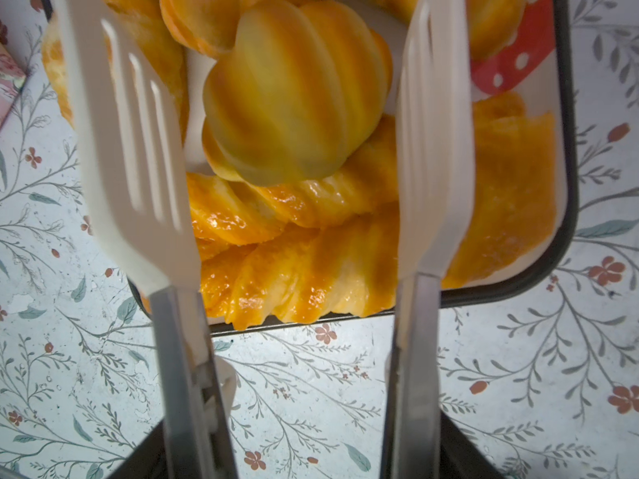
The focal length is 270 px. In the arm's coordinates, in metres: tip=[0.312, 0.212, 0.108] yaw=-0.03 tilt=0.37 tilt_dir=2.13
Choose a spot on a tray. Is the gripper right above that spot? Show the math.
Tray: at (570, 127)
Spot straight below the gripper: (325, 323)
Offset right in the picture ≈ 0.112 m
Offset up in the picture ≈ 0.092 m
Picture right, in the arm's axes = (cos(yaw), sin(yaw)) = (cos(-0.03), sin(-0.03)) = (1.000, -0.030)
Picture up, in the arm's axes = (-sin(yaw), cos(yaw)) = (0.030, 1.000)
Move = offset right × picture right + offset up × picture up = 0.112 × (1.000, -0.030) + 0.092 × (0.030, 1.000) = (0.115, 0.089) m
Goal = tip + move = (0.312, 0.212) + (0.115, 0.089) = (0.427, 0.301) m
Length of the move = √(0.115² + 0.089²) = 0.145 m
Lined up (within 0.02 m)? 0.145 ≥ 0.02, so no
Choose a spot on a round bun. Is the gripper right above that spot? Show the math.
Round bun: at (295, 97)
Spot straight below the gripper: (325, 323)
Offset right in the picture ≈ -0.006 m
Offset up in the picture ≈ 0.095 m
Picture right, in the arm's axes = (cos(yaw), sin(yaw)) = (cos(-0.03), sin(-0.03)) = (1.000, -0.030)
Picture up, in the arm's axes = (-sin(yaw), cos(yaw)) = (0.030, 1.000)
Move = offset right × picture right + offset up × picture up = -0.006 × (1.000, -0.030) + 0.095 × (0.030, 1.000) = (-0.003, 0.095) m
Goal = tip + move = (0.312, 0.212) + (-0.003, 0.095) = (0.309, 0.307) m
Length of the move = √((-0.003)² + 0.095²) = 0.095 m
Lined up (within 0.02 m)? 0.095 ≥ 0.02, so no
